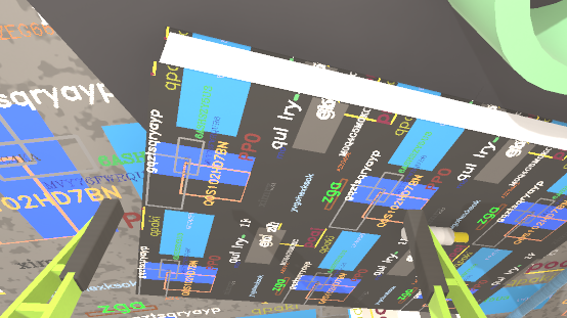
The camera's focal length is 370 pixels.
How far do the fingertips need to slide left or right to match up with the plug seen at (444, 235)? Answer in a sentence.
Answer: The arm's lateral step to align the jaws with the plug seen at (444, 235) is 9.0 cm to the right.
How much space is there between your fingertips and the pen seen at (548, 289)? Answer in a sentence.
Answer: From the end effector fingertips to the pen seen at (548, 289) it is 32.8 cm.
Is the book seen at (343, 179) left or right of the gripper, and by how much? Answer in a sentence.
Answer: The arm's lateral step to align the jaws with the book seen at (343, 179) is 3.2 cm to the right.
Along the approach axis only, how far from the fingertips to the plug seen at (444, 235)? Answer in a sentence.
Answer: Along where the gripper points, the separation between its tips and the plug seen at (444, 235) is 4.5 cm.
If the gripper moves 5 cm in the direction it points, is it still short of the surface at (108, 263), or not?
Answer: yep
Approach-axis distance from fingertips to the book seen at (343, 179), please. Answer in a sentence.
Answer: Looking down the gripper's axis, the fingertips are behind the book seen at (343, 179) by 4.3 cm.
